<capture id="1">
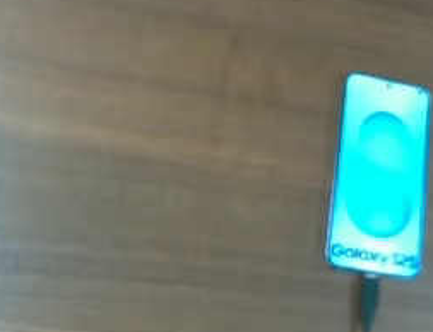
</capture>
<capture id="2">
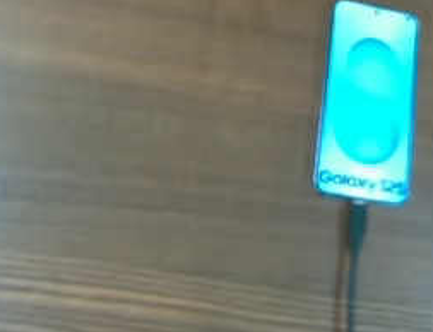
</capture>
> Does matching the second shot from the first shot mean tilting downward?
yes
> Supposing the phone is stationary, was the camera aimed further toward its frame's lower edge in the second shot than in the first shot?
yes
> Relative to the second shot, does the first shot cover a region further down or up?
up
